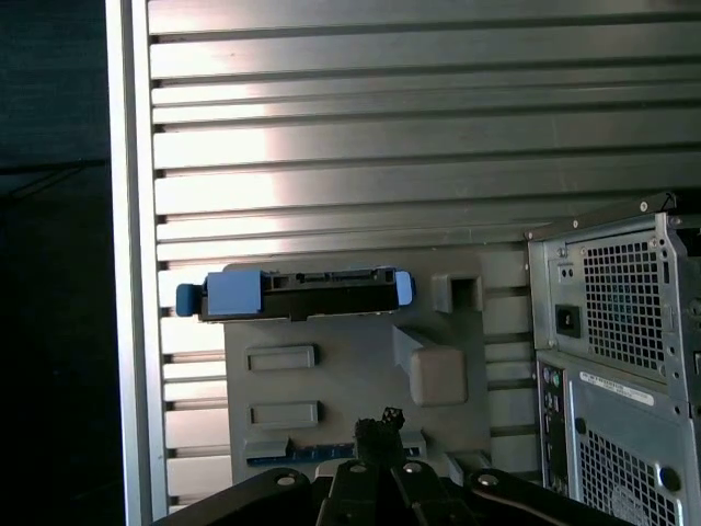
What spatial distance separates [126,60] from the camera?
0.371 meters

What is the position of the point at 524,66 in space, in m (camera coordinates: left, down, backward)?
(-0.152, -0.176, -0.376)

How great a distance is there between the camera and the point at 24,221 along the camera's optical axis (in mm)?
1148

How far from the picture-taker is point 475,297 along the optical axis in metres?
0.331

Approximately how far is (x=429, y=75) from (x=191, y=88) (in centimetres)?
20.7

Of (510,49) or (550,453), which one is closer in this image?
(550,453)

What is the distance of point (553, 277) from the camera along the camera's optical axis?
1.149 ft

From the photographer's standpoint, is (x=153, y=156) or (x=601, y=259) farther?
(x=153, y=156)

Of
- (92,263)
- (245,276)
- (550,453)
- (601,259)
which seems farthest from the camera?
(92,263)

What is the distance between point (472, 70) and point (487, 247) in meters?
0.154

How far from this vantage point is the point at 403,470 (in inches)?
4.49

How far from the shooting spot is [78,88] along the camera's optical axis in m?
1.182

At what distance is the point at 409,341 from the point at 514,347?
0.411 ft

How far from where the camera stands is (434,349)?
22.8 centimetres

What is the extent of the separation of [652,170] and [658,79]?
0.081 m

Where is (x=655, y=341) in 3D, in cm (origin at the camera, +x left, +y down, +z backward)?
(-16.8, 4.1, -23.7)

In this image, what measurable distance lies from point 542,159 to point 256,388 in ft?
1.021

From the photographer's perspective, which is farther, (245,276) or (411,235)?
(411,235)

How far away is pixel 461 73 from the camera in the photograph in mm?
375

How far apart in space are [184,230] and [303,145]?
0.410 ft

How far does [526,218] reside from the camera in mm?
373

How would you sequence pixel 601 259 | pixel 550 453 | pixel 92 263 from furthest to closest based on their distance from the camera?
pixel 92 263
pixel 550 453
pixel 601 259

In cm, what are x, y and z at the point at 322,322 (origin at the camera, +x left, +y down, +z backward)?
(2.3, 4.5, -35.8)
